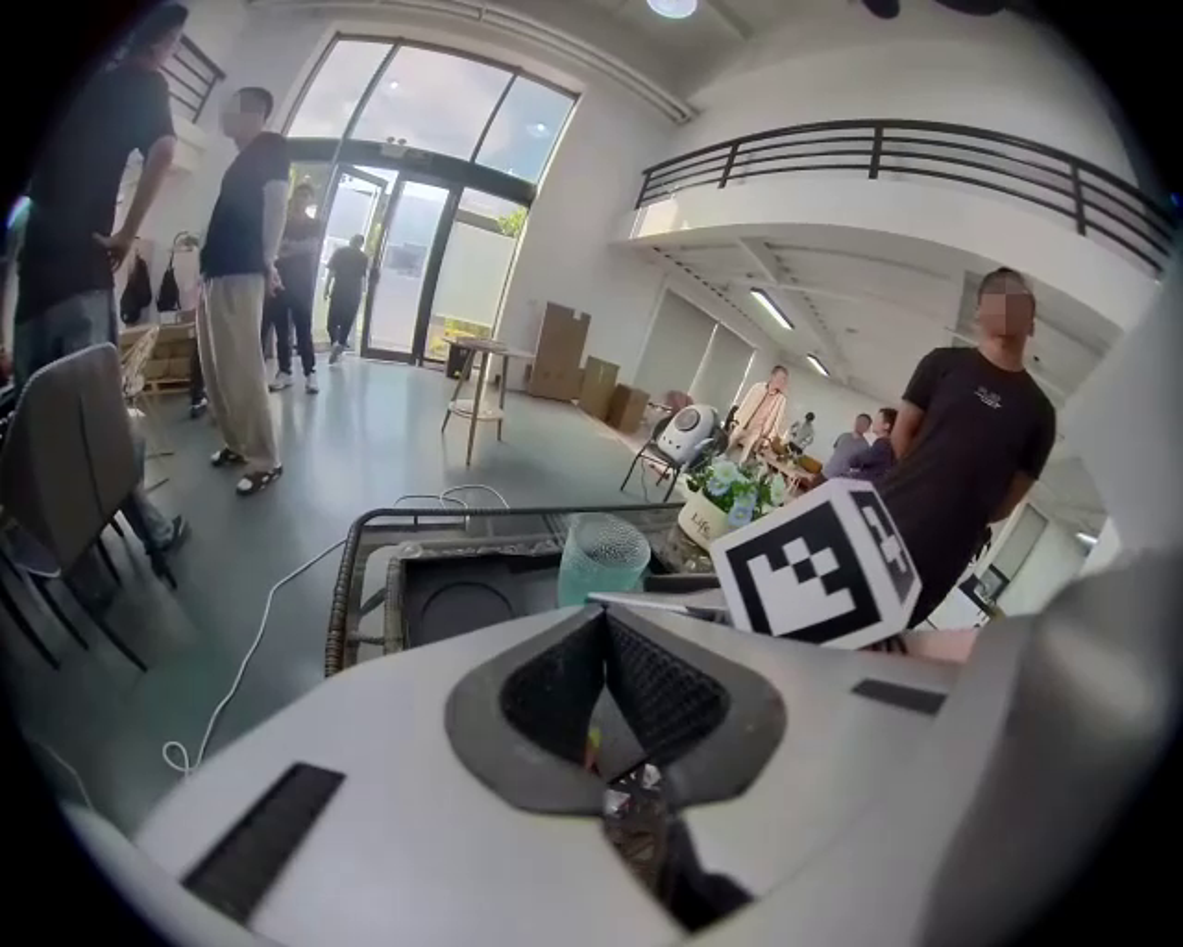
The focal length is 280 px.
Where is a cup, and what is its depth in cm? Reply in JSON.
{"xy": [603, 555], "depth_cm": 23.8}
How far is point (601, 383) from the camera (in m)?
4.007
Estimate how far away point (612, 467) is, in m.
2.466
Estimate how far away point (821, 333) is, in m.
3.340
